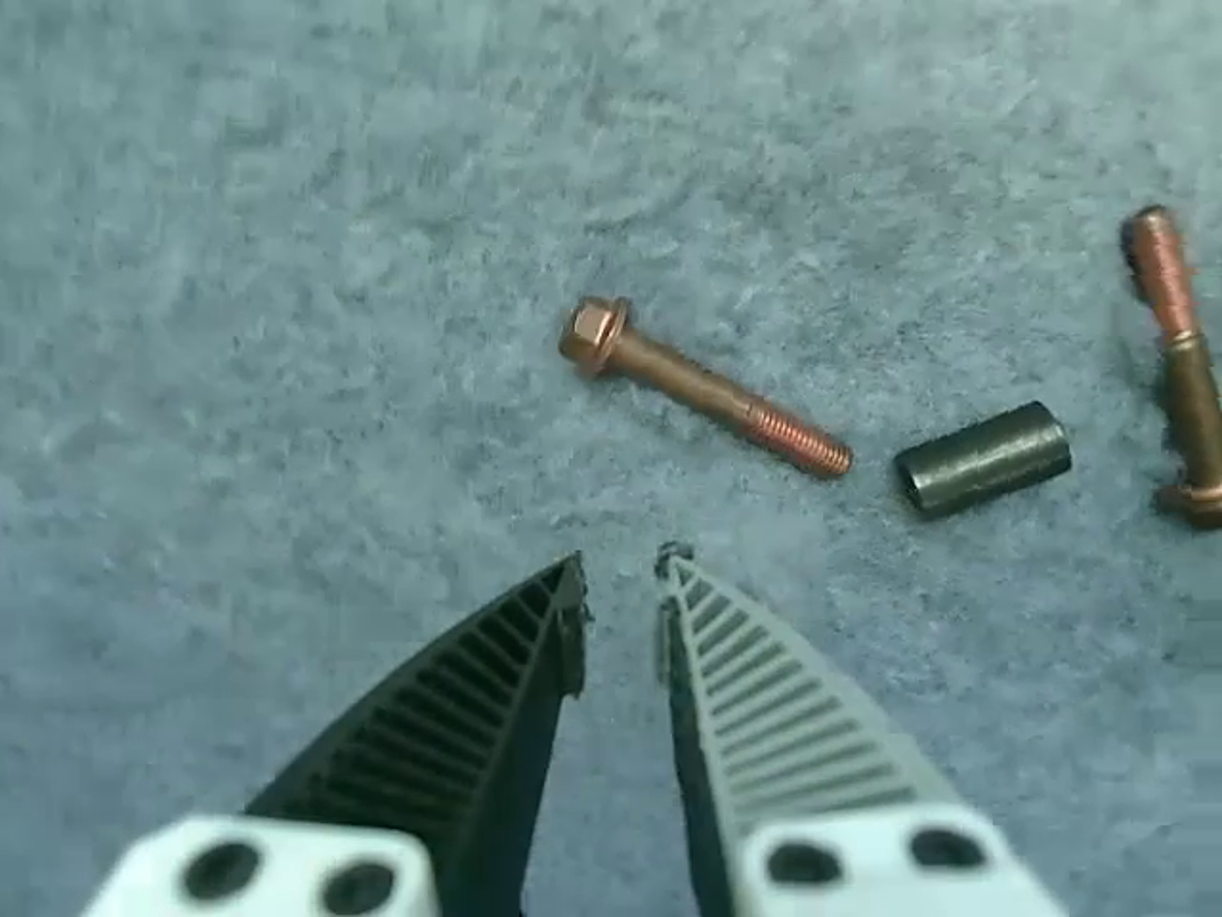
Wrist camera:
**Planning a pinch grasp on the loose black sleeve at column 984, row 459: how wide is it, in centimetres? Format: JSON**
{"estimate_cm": 1.7}

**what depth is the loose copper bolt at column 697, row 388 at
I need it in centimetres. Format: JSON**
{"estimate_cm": 20.1}

